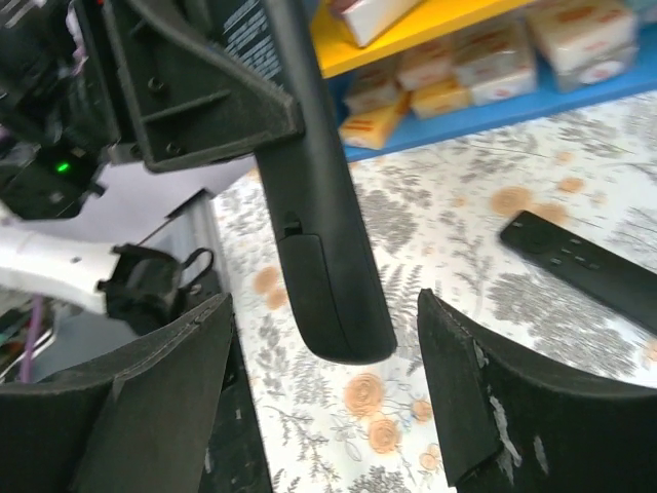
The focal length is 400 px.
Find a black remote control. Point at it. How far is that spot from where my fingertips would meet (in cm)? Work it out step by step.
Where the fingertips would meet: at (325, 303), depth: about 14.9 cm
Black remote control: at (619, 282), depth: about 30.0 cm
Ahead = object depth - fingertip depth = 30.0 - 14.9 = 15.1 cm
Right of the fingertips: about 22.0 cm
Down from the fingertips: about 0.5 cm
Total distance = sqrt(ahead^2 + right^2 + down^2) = sqrt(15.1^2 + 22.0^2 + 0.5^2) = 26.7 cm
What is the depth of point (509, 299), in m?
0.348
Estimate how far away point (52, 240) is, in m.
0.414
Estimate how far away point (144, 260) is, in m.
0.438
